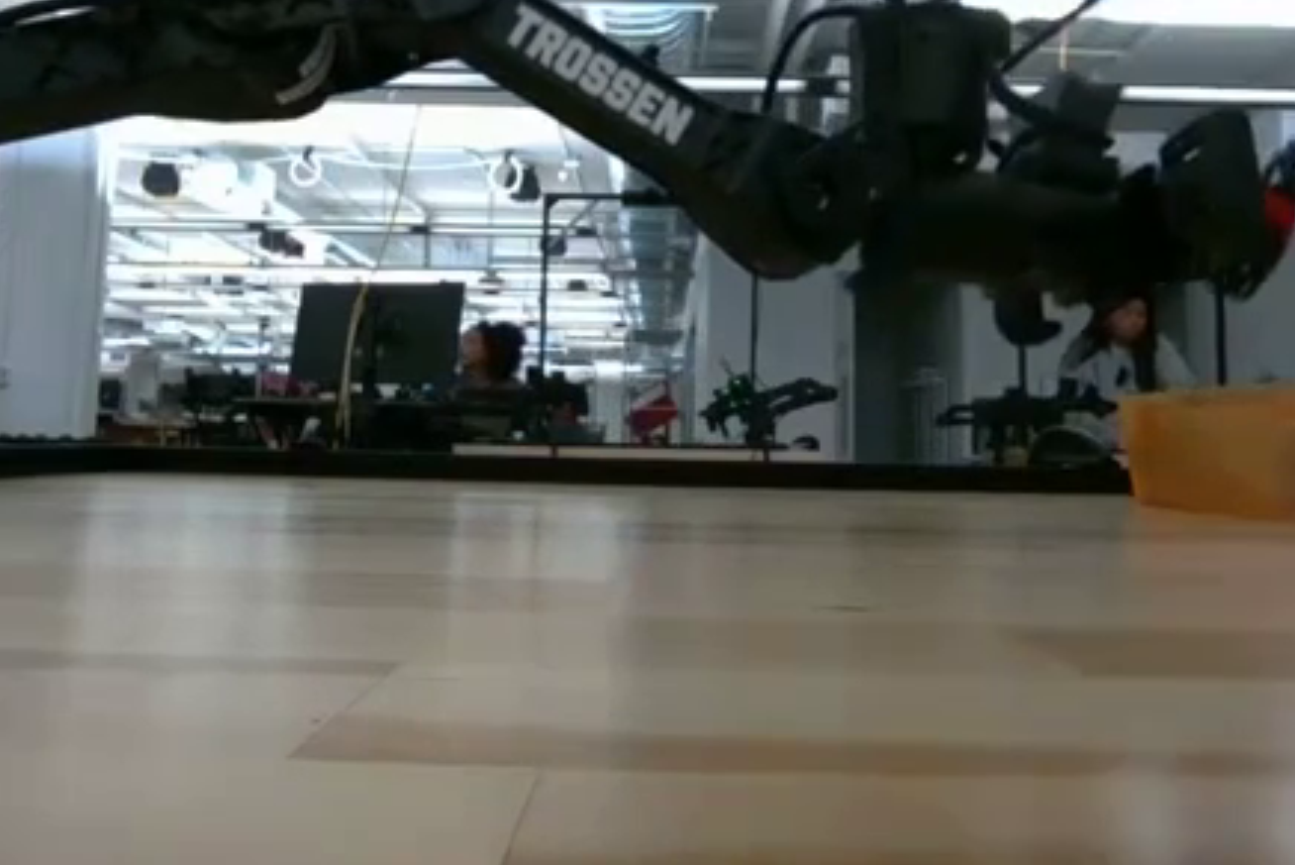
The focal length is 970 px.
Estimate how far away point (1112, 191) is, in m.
0.47
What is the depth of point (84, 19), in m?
0.40
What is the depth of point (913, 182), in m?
0.45
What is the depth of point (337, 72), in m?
0.47
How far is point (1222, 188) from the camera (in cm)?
40.0
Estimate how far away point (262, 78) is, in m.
0.40
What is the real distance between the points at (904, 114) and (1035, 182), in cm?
7.8
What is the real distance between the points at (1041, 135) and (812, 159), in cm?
14.3
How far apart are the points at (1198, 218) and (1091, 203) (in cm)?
5.6
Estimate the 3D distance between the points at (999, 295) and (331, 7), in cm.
33.8
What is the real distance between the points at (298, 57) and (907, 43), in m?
0.28
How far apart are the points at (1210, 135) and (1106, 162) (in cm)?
6.1
